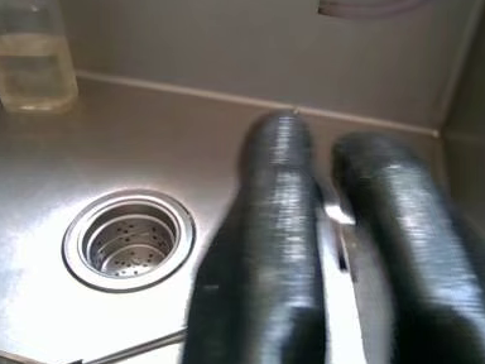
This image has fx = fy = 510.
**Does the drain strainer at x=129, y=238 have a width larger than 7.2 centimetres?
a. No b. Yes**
b.

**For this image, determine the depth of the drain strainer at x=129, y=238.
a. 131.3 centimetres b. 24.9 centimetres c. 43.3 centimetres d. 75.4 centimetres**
c.

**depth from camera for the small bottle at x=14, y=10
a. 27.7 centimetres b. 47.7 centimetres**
b.

